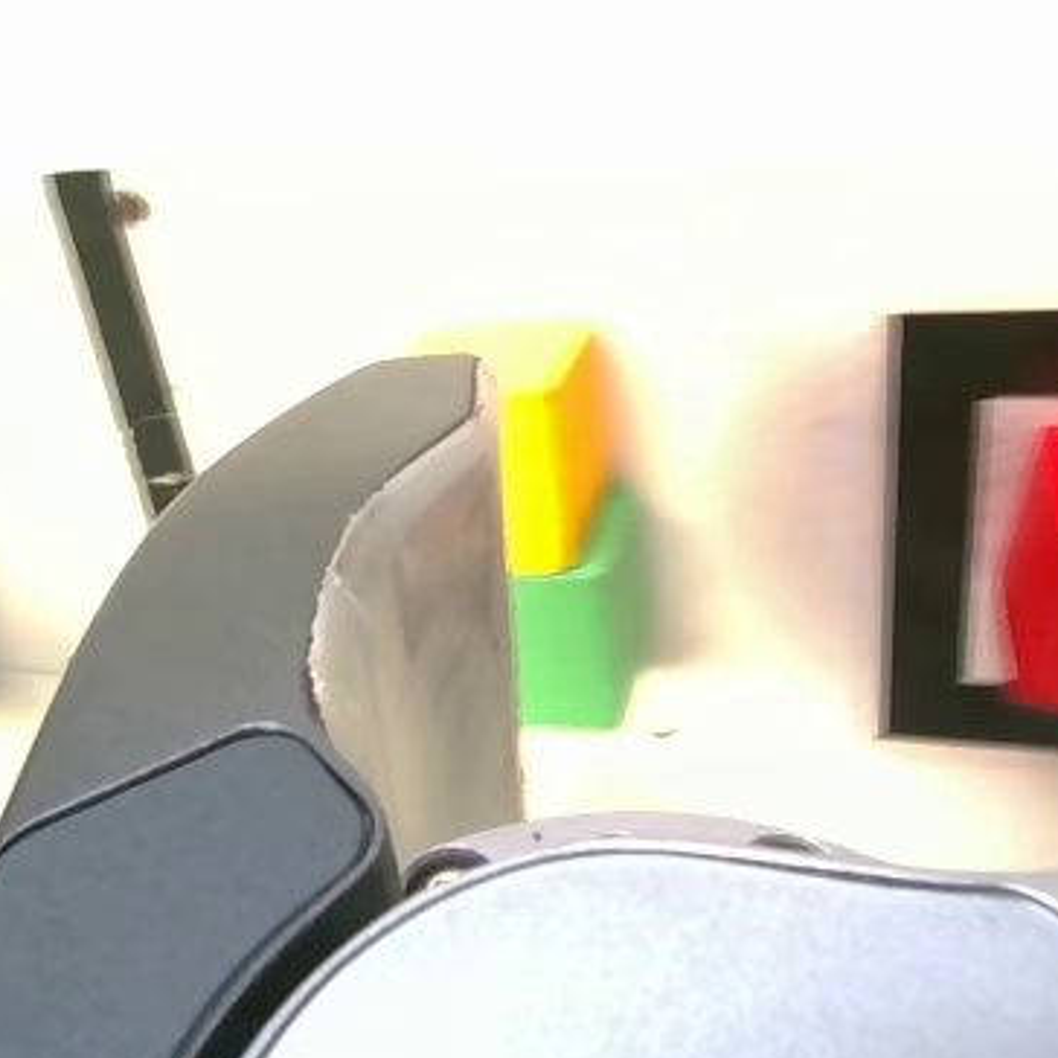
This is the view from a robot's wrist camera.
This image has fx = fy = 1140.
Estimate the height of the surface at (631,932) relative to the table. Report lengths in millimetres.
187 mm
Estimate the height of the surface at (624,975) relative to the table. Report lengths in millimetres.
190 mm
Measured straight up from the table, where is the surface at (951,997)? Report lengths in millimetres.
188 mm
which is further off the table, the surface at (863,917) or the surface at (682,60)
the surface at (863,917)
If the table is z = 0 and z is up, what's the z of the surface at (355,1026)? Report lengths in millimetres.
195 mm
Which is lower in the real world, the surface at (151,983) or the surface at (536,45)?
the surface at (536,45)
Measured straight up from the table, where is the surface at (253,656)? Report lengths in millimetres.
171 mm
